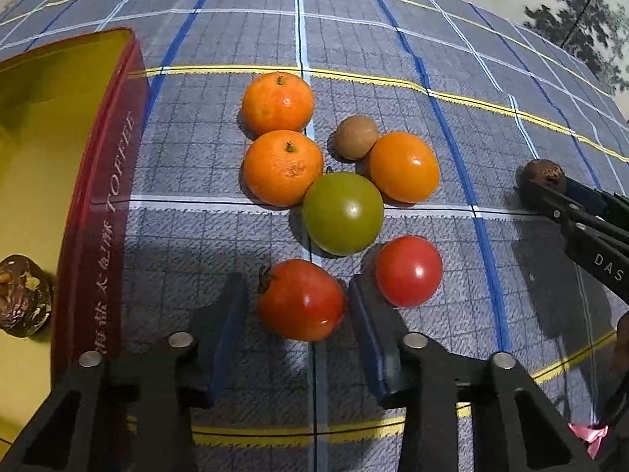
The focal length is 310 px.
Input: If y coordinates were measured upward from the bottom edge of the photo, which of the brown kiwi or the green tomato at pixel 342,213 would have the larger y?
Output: the brown kiwi
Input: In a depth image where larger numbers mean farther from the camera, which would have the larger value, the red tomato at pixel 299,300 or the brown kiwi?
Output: the brown kiwi
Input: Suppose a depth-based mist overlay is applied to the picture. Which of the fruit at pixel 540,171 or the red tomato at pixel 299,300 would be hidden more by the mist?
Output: the fruit
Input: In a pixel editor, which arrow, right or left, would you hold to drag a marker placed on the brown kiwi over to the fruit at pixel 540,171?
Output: right
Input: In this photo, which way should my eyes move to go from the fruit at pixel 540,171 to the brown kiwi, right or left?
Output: left
